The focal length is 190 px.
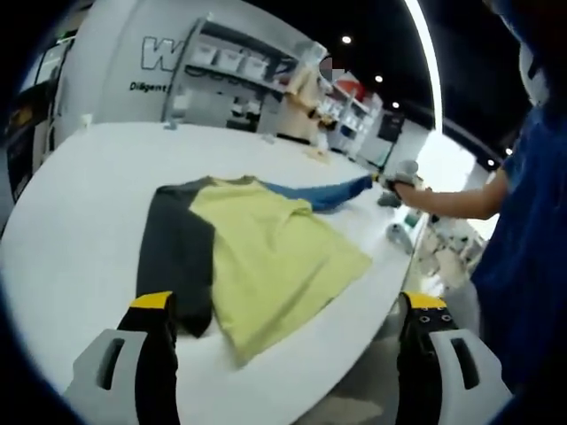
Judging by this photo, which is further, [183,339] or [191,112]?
[191,112]

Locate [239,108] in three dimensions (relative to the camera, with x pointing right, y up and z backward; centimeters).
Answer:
(-67.4, 145.2, -228.8)

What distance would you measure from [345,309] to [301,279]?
0.09 meters

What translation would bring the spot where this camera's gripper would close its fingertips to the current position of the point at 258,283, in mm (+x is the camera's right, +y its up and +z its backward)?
(-39, -49, -124)

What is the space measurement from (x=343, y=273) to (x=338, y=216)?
250 mm

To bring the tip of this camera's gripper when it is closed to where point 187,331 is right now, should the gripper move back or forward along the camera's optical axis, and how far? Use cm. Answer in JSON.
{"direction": "forward", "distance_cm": 3.1}

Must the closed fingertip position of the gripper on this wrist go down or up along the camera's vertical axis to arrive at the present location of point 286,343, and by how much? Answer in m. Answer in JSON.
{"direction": "down", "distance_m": 0.108}

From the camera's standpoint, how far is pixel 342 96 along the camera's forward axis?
10.457ft

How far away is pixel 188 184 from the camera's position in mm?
389

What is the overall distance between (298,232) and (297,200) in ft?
0.40

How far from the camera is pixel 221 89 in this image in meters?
2.21

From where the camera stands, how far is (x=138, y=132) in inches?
22.40

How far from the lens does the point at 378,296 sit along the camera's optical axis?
314 millimetres

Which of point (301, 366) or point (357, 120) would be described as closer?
point (301, 366)

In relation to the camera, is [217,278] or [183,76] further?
[183,76]

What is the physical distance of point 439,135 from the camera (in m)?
3.70

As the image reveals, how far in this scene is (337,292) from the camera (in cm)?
28.9

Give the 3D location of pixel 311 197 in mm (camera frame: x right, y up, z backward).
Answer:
(72, 44, -572)

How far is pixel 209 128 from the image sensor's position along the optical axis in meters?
0.94

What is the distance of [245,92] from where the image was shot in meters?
2.49

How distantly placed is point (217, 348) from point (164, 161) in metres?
0.50

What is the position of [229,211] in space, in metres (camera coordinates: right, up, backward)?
(-0.115, 0.002, -0.362)

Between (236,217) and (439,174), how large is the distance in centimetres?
566.9

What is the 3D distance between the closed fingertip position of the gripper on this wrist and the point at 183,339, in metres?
0.14

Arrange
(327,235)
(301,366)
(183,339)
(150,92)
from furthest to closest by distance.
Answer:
(150,92) → (327,235) → (301,366) → (183,339)

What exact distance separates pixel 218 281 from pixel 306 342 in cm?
14.0

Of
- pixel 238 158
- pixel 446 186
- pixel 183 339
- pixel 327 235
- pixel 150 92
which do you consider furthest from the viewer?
pixel 446 186
